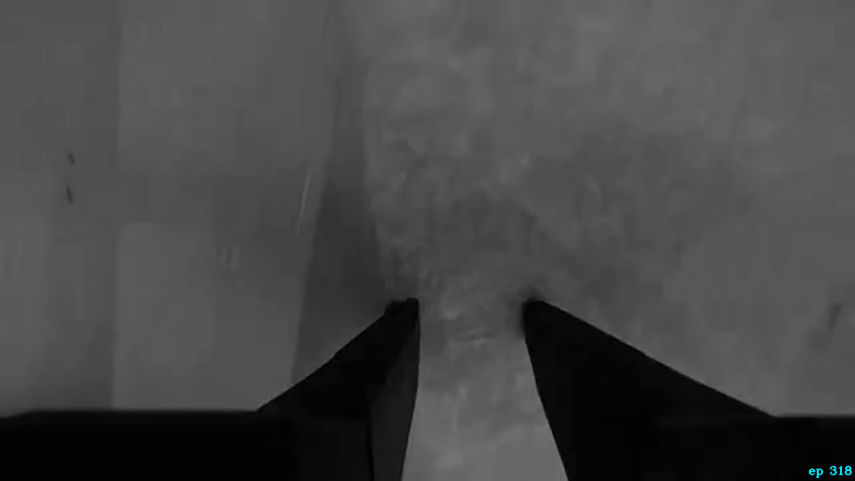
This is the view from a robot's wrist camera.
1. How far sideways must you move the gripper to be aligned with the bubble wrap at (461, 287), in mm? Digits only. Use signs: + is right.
-3
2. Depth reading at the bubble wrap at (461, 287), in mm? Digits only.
101
